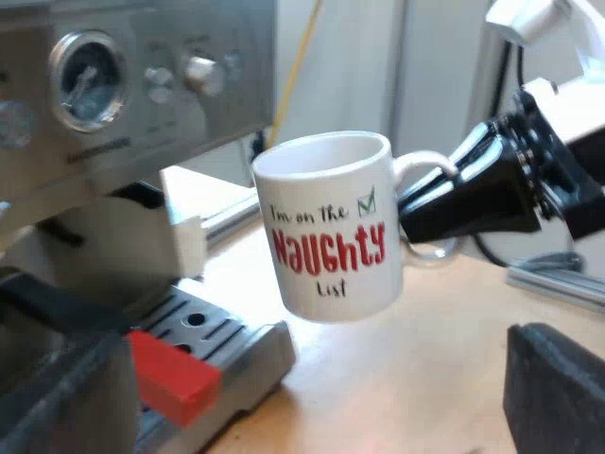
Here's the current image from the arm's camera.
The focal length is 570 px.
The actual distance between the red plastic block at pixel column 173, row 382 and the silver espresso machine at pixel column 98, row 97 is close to 5.6 inches.
